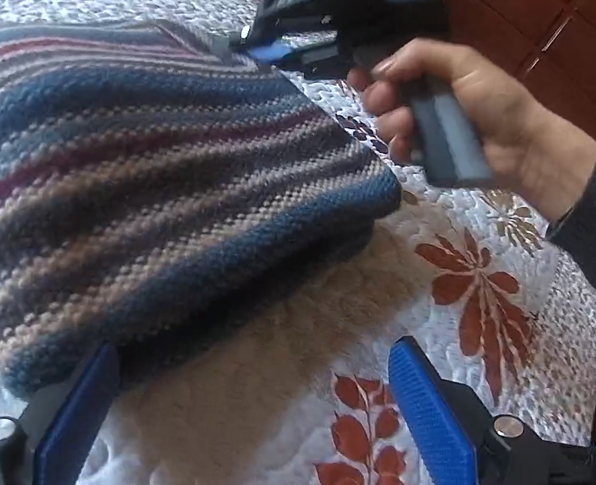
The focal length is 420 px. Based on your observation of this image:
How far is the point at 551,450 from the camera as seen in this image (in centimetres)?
6.9

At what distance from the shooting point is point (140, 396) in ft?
0.55

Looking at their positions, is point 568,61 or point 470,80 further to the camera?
point 568,61

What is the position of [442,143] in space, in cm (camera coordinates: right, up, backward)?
(8.7, 5.7, -23.5)

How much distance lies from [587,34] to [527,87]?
21.7 centimetres

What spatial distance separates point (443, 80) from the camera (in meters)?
0.23

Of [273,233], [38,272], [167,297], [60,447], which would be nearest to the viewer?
[60,447]

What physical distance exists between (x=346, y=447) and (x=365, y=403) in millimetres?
30

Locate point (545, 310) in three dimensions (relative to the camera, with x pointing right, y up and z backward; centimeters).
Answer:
(28.6, -7.9, -41.9)

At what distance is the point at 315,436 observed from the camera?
195mm

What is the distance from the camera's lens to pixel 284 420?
0.635 feet

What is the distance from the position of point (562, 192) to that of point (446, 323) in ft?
0.42

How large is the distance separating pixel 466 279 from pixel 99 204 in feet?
1.01

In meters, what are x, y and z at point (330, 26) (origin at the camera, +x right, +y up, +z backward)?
(0.025, 0.142, -0.252)

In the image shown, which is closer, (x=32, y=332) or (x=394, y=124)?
(x=32, y=332)

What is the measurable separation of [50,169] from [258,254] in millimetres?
90

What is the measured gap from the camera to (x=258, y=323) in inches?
8.81

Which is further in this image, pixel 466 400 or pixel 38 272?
pixel 38 272

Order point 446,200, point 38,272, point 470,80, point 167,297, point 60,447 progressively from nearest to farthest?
point 60,447 → point 38,272 → point 167,297 → point 470,80 → point 446,200

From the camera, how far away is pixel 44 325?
0.361 ft

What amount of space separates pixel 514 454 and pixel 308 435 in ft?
0.47

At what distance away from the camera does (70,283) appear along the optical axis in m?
0.12

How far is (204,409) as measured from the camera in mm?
178
